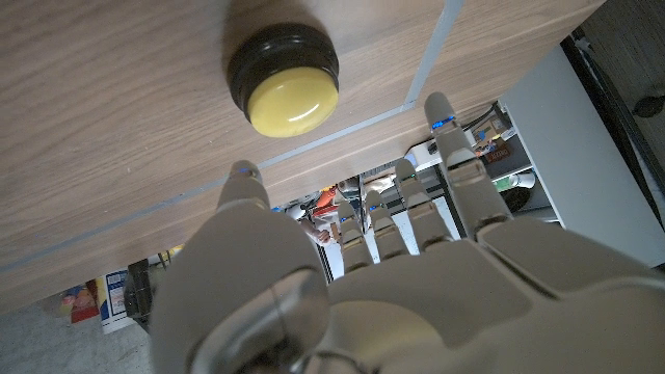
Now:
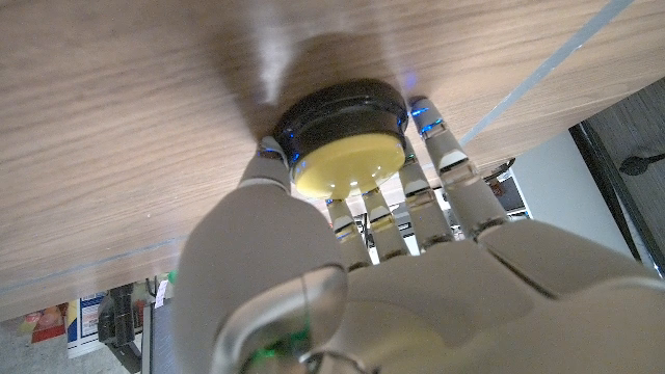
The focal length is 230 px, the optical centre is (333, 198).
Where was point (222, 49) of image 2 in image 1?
out of view
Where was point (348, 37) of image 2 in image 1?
out of view
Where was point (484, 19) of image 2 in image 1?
out of view
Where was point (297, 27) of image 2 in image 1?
out of view
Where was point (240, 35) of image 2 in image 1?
out of view
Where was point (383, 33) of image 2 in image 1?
out of view
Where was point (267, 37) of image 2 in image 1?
out of view
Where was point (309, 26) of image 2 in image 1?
out of view
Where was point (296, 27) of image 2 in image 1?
out of view
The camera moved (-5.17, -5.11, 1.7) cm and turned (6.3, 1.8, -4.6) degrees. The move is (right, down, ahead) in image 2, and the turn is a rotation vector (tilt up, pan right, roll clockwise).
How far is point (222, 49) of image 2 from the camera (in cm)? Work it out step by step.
In image 1: out of view, so can't triangulate
Depth by eye ≈ 6.9 cm
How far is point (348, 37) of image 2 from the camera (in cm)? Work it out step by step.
In image 1: out of view, so can't triangulate
Depth by eye ≈ 7.7 cm
